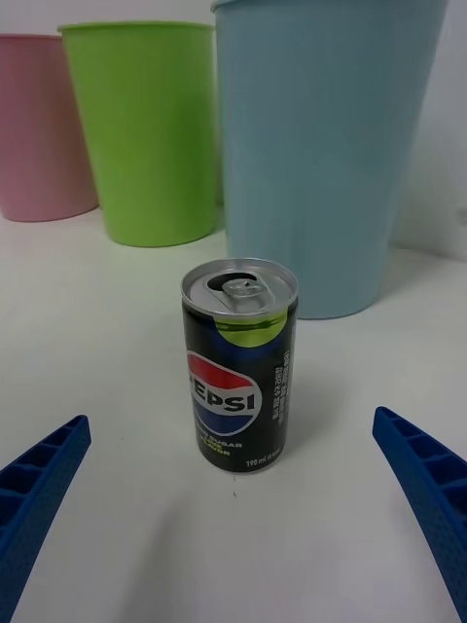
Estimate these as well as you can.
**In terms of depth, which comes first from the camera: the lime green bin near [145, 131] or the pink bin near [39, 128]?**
the lime green bin

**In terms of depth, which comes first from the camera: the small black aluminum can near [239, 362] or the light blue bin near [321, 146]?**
the small black aluminum can

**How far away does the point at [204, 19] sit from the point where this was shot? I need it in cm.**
about 47 centimetres

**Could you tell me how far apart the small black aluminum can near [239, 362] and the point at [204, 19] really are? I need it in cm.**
about 49 centimetres

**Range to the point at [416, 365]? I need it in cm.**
about 28 centimetres

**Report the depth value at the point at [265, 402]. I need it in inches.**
about 7 inches

